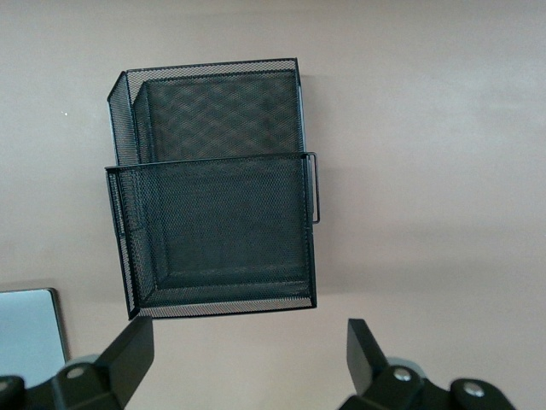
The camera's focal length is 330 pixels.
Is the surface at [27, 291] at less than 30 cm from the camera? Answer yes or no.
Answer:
no
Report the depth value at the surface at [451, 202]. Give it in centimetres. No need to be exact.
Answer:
55 cm
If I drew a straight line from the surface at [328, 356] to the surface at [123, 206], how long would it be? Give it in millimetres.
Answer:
437 mm
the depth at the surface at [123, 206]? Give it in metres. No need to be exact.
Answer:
0.43 m
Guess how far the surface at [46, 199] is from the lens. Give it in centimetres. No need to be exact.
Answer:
56 cm
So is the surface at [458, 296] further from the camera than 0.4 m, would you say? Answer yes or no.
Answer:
yes
